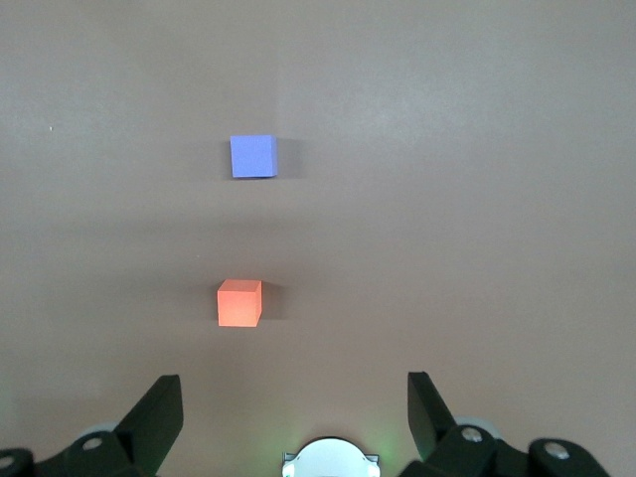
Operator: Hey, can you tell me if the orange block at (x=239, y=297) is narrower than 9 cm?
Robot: yes
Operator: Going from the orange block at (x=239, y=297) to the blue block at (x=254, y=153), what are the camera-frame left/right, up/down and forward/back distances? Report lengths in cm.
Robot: right 3.2 cm / up 21.9 cm / back 4.8 cm
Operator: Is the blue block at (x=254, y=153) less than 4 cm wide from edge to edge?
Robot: no
